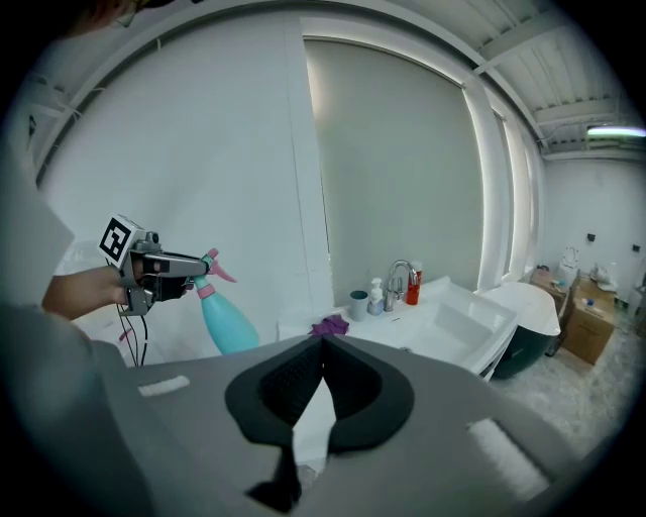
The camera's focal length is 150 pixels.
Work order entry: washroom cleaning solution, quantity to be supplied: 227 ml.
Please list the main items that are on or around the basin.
Faucet, cup, soap dispenser, red-orange bottle, purple cloth
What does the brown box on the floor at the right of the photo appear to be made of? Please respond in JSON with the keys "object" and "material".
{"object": "brown box", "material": "cardboard"}
Compute the depth of point (368, 209) in camera coordinates. Answer in a sentence.
The distance from the camera to point (368, 209) is 772mm.
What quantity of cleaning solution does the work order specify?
227 ml
distance from point (189, 201) to the bottle near (229, 321)? Answer in a sentence.
As the crow flies, point (189, 201) to the bottle near (229, 321) is 550mm.
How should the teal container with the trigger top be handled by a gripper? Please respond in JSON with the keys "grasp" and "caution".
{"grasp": "Hold it firmly around the neck or body and keep it upright.", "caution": "Avoid pressing the trigger unintentionally or crushing the body."}
Which of point (189, 201) and the bottle near (229, 321) is the camera farther from? Answer in a sentence.
Of the two, point (189, 201) and the bottle near (229, 321), the farther is point (189, 201).
